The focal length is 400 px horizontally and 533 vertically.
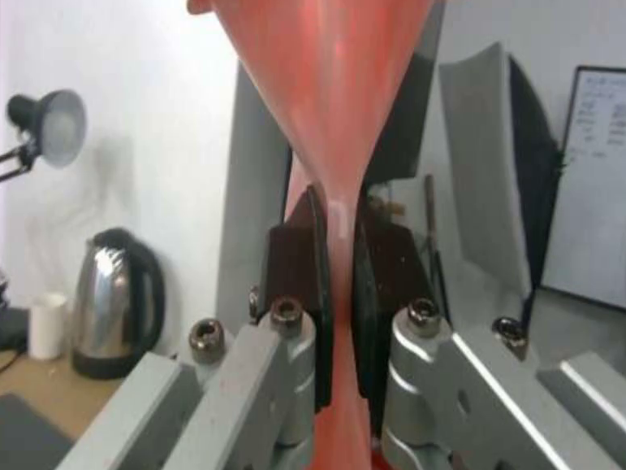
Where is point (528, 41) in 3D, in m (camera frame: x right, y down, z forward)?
(1.313, -0.883, 2.388)

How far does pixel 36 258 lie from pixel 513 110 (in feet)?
5.17

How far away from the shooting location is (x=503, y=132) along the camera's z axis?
135.7cm

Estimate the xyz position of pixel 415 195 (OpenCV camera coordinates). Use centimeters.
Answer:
(69.7, -20.1, 268.4)

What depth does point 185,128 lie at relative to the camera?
2.838ft

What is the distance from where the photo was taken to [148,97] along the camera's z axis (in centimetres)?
89.7

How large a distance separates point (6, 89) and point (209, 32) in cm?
75.2

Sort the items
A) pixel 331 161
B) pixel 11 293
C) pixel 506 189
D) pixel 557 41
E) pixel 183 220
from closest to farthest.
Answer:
pixel 331 161
pixel 183 220
pixel 11 293
pixel 506 189
pixel 557 41

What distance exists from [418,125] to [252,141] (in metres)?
0.71

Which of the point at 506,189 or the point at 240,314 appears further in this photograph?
the point at 506,189

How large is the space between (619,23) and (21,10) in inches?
110.89

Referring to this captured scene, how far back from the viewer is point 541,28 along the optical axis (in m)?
2.36

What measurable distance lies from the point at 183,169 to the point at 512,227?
117.8cm

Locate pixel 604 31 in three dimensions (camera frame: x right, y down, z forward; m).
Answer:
(1.655, -0.868, 2.239)

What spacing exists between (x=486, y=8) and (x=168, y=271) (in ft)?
7.84

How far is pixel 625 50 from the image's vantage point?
2.21 metres

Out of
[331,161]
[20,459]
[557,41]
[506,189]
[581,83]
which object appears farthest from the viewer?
[557,41]

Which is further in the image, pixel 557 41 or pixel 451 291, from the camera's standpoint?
pixel 451 291

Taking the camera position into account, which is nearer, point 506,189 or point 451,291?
point 506,189

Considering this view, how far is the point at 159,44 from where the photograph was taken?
869mm

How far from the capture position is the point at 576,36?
2.29 metres

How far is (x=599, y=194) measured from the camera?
2051 millimetres

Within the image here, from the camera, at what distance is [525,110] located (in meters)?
1.40
